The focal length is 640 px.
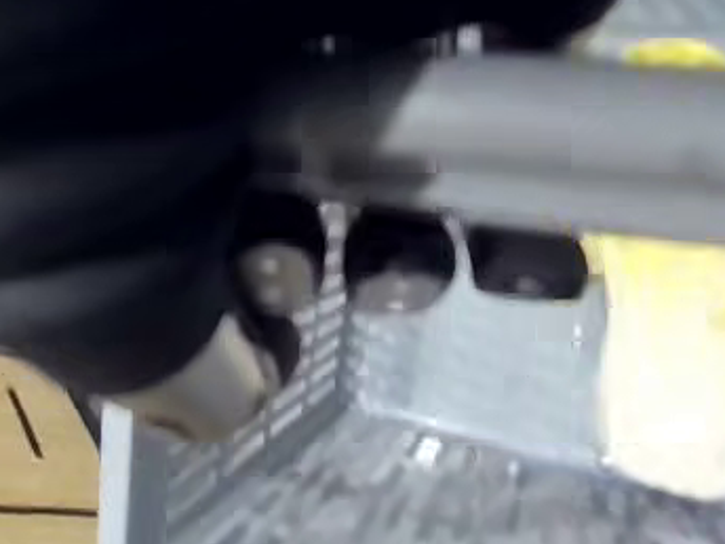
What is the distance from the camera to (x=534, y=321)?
0.338m

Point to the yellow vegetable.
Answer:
[702,359]

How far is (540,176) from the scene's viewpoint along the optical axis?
0.069 meters

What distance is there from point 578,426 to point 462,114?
31.0 centimetres

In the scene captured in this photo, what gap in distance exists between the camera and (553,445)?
35.3cm

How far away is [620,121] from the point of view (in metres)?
0.065

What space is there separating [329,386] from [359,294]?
263 mm

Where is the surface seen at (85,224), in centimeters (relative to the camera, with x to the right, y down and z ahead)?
(-2.6, -0.4, 5.7)

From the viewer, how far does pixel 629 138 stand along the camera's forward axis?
2.56 inches

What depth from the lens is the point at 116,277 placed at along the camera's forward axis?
63 millimetres

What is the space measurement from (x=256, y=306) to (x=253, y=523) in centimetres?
20.3

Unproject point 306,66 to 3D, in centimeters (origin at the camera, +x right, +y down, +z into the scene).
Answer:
(-0.6, -2.3, 7.2)

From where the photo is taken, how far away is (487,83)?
0.068 m

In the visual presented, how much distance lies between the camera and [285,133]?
0.241 ft

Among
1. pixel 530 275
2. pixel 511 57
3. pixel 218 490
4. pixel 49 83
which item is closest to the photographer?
pixel 49 83

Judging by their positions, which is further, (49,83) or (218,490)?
(218,490)

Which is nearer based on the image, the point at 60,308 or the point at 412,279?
the point at 60,308

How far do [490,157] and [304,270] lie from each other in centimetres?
3.4
